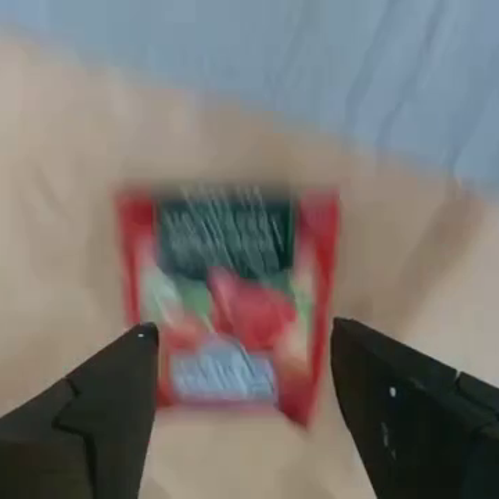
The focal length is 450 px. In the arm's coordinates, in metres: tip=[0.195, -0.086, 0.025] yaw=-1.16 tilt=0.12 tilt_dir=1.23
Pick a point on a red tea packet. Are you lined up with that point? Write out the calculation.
Red tea packet: at (230, 279)
Where the gripper would land: (240, 296)
Offset right in the image ≈ -0.003 m
Offset up in the image ≈ 0.005 m
Image right, in the arm's axes = (cos(yaw), sin(yaw)) = (cos(-1.16), sin(-1.16)) = (0.399, -0.917)
Image up, in the arm's axes = (-sin(yaw), cos(yaw)) = (0.917, 0.399)
Move = offset right × image right + offset up × image up = -0.003 × (0.399, -0.917) + 0.005 × (0.917, 0.399) = (0.003, 0.005) m
Target = tip + move = (0.195, -0.086) + (0.003, 0.005) = (0.198, -0.081) m
Distance to move = √(0.003² + 0.005²) = 0.006 m
Lined up (within 0.02 m)? 0.006 < 0.02, so yes
